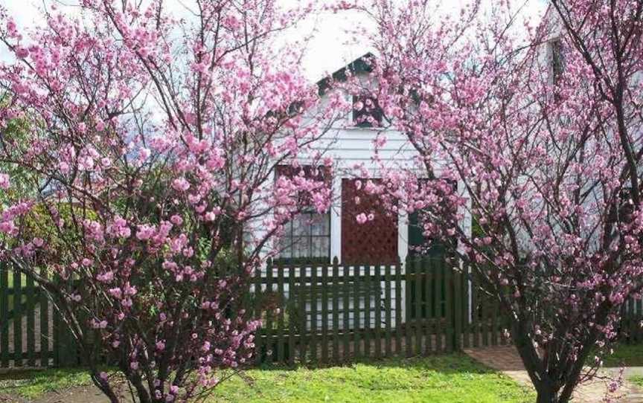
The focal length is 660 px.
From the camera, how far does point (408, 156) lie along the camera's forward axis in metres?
10.2

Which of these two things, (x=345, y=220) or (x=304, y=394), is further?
(x=345, y=220)

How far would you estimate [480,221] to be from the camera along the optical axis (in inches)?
203

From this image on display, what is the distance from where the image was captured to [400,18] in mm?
6566

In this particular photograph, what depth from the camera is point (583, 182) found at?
5496 mm

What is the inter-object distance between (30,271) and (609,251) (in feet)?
12.2

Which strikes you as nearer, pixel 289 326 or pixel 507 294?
pixel 507 294

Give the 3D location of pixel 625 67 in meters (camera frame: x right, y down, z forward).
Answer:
(1.99, -0.88, 4.32)

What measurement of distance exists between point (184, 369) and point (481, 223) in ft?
8.53

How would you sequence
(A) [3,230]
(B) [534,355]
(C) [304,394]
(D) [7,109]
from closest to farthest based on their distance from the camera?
1. (A) [3,230]
2. (D) [7,109]
3. (B) [534,355]
4. (C) [304,394]

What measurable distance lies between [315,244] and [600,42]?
596 centimetres

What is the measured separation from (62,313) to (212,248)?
37.0 inches

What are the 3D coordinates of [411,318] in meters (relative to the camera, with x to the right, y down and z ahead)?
(1.20, 1.55, 8.73)

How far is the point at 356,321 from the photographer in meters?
8.07

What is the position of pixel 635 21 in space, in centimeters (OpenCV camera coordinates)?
(188, -108, 395)

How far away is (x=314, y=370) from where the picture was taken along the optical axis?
7516 millimetres

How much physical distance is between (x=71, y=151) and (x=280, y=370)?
15.5ft

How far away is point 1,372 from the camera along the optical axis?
727 cm

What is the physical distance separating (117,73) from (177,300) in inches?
64.5

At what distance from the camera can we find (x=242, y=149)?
386 centimetres

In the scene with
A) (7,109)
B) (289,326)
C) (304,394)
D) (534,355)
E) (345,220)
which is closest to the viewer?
(7,109)

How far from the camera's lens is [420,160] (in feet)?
19.4
